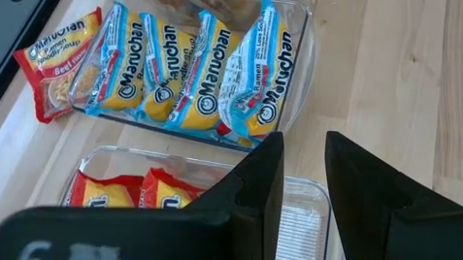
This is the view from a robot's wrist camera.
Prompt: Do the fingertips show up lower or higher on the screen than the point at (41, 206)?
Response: higher

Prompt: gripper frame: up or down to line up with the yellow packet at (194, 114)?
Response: down

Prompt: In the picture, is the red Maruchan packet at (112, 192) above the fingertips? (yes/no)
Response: no

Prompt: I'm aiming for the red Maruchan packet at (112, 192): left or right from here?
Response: left

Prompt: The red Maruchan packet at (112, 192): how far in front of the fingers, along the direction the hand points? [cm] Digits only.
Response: 14.0

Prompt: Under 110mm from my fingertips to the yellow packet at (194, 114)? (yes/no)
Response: no

